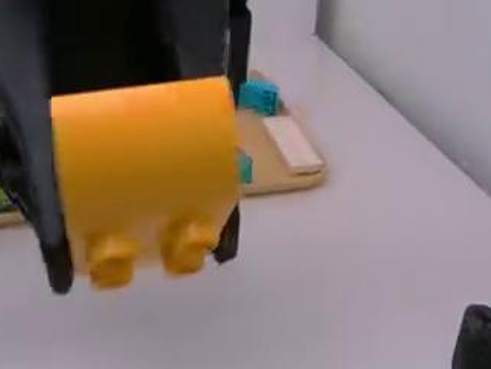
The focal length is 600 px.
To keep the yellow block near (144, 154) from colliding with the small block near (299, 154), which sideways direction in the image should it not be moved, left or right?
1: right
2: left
1: right
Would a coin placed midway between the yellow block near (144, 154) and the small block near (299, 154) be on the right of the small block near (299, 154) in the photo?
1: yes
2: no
2: no
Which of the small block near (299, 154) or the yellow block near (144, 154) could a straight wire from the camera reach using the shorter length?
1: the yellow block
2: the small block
1: the yellow block
